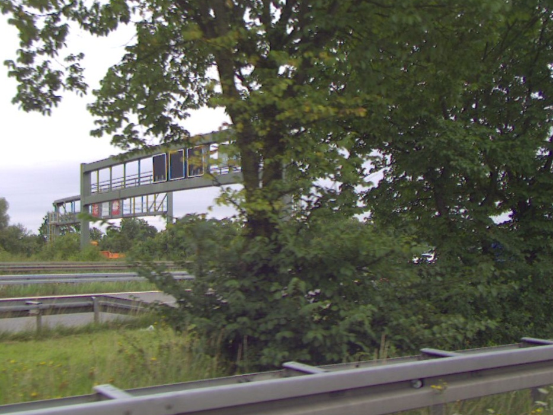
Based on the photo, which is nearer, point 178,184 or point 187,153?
point 187,153

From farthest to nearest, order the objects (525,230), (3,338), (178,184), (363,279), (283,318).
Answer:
(178,184) → (525,230) → (3,338) → (363,279) → (283,318)

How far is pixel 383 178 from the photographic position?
35.5 feet

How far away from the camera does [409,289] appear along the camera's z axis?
19.2 feet

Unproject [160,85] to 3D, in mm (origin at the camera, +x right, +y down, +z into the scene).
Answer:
(-1384, -1410, 6923)

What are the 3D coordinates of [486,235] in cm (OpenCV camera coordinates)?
(356, 48, 1085)

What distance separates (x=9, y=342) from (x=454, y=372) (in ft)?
22.5

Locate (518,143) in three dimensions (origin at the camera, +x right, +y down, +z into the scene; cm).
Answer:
(376, -95, 1008)

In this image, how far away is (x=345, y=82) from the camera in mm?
6203

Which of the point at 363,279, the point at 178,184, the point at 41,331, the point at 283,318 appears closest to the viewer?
the point at 283,318

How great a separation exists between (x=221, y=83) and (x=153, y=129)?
274 cm

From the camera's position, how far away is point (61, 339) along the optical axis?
9034 millimetres

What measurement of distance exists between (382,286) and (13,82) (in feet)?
15.4

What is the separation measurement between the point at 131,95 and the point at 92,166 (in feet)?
133

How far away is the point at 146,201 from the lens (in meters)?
54.3

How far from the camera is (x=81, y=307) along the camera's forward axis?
10.6 meters

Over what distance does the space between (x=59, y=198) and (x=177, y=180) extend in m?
35.3

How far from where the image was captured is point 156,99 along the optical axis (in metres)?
6.50

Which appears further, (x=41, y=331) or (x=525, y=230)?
(x=525, y=230)

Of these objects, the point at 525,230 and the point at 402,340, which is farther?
the point at 525,230

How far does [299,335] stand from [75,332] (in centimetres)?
628

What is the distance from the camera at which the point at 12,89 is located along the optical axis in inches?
266

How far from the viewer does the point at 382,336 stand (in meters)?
5.26
